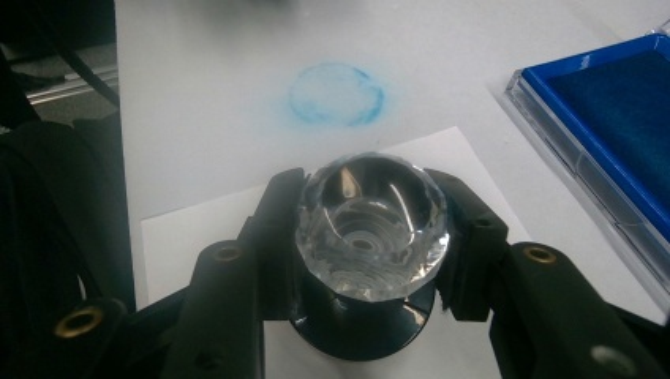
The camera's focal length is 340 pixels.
Q1. Depth of pixel (225, 209) from the viewer?
(a) 9 centimeters
(b) 15 centimeters
A1. b

Q2. is pixel (470, 63) nearer to camera compared to pixel (177, 166)
(a) No
(b) Yes
A2. a

Q3. What's the depth of pixel (403, 326) in this frame?
(a) 5 centimeters
(b) 9 centimeters
(c) 17 centimeters
(d) 3 centimeters
A3. b

Q4. Depth to pixel (160, 92), please.
(a) 18 centimeters
(b) 12 centimeters
A4. a

Q5. Give the depth of pixel (130, 212) relative to the camera.
(a) 14 centimeters
(b) 30 centimeters
(c) 7 centimeters
A5. a

Q6. What's the camera's distance to pixel (331, 90)?
(a) 18 centimeters
(b) 27 centimeters
(c) 59 centimeters
(d) 40 centimeters
A6. a

